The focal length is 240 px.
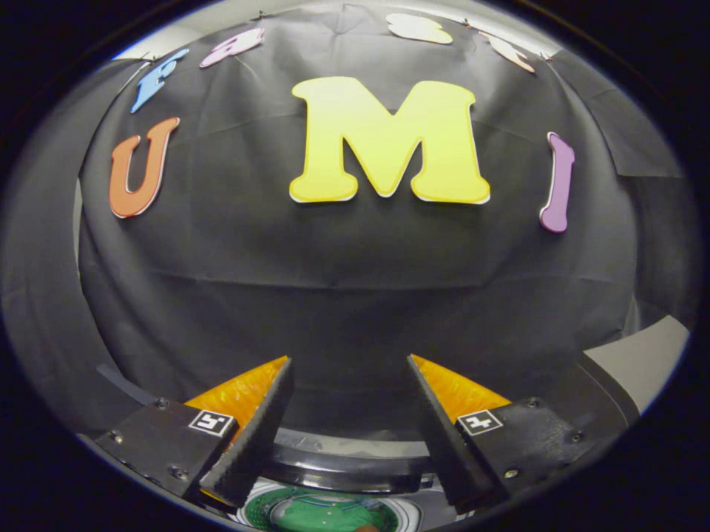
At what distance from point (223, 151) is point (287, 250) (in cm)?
23.6

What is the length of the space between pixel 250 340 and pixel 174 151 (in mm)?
461

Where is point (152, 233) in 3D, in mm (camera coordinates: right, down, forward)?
(-410, -77, 346)

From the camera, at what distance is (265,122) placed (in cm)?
30.5

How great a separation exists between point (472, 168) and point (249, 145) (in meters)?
0.362

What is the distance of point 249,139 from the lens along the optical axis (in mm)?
312

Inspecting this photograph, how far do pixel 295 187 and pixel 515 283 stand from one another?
42.0cm

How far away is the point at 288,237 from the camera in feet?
1.150

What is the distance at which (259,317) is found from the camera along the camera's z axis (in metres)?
0.378

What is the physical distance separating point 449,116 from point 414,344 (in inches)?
17.96

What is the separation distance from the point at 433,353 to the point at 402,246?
22.9cm

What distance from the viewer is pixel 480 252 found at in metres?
0.351

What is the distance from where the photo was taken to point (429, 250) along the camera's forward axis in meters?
0.352

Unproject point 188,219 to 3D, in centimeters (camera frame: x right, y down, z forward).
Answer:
(-30.0, -9.7, 34.4)

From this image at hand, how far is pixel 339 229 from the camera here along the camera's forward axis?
347 mm

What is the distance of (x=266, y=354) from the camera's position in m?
0.393

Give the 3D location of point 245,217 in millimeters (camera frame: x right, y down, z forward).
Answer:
(-173, -89, 344)

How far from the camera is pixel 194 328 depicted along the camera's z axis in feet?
1.268
